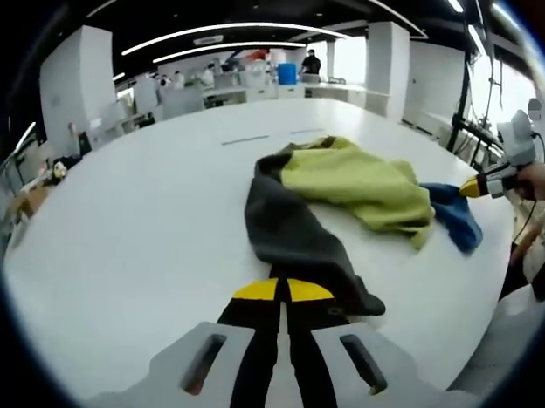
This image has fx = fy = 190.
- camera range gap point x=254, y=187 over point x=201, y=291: 78 mm
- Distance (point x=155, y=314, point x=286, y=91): 2512 mm
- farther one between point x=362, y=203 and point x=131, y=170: Point x=131, y=170
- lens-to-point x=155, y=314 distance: 126 mm
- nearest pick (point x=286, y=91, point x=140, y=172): Point x=140, y=172
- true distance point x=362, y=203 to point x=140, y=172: 446 mm
